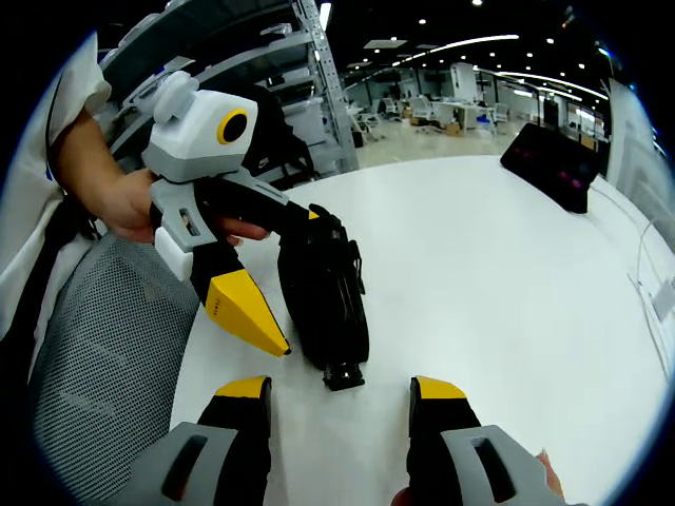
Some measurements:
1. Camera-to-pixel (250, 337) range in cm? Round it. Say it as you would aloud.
ten centimetres
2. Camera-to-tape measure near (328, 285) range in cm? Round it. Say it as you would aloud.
thirteen centimetres
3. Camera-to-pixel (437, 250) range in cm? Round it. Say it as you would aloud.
twenty-two centimetres
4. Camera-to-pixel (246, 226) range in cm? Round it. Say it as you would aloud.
seventeen centimetres
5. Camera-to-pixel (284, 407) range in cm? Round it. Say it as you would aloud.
thirteen centimetres
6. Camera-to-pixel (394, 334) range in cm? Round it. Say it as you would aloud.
sixteen centimetres
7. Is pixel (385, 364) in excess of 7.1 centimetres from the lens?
yes
